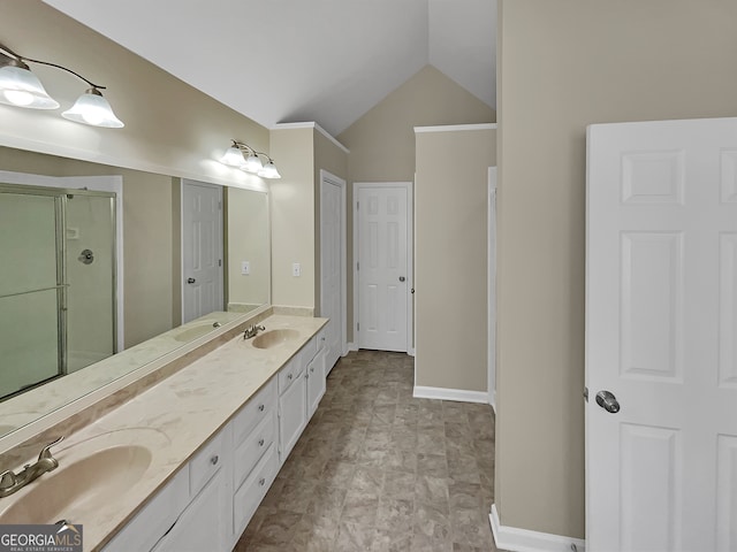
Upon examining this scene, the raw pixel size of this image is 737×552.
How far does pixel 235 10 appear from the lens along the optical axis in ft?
6.41

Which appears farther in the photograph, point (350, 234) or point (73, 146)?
point (350, 234)

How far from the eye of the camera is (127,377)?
5.39 feet

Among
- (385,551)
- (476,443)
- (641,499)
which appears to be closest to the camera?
(641,499)

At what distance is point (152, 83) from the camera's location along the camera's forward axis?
6.04 feet

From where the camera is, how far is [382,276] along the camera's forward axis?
453cm

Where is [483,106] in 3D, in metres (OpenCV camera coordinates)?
(1.30, -1.93, 4.20)

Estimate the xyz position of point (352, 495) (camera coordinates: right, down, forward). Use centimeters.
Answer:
(-9, 123, 207)

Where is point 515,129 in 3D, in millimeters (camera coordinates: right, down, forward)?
(642, -642, 1614)

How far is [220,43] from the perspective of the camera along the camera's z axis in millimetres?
2076

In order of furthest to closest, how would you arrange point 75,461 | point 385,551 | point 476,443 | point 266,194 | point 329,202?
1. point 329,202
2. point 266,194
3. point 476,443
4. point 385,551
5. point 75,461

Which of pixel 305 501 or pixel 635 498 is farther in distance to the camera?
pixel 305 501

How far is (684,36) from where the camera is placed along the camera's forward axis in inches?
57.5

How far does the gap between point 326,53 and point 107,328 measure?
2.41 meters

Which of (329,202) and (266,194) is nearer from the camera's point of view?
(266,194)

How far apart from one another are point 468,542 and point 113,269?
2.05 meters

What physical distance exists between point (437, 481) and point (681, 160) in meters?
1.99

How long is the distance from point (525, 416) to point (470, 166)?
211 cm

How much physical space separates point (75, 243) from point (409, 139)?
12.0ft

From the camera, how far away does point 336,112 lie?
152 inches

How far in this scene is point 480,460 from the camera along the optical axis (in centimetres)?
241

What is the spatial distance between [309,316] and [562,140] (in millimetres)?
2330

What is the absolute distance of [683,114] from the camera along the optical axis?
147 centimetres
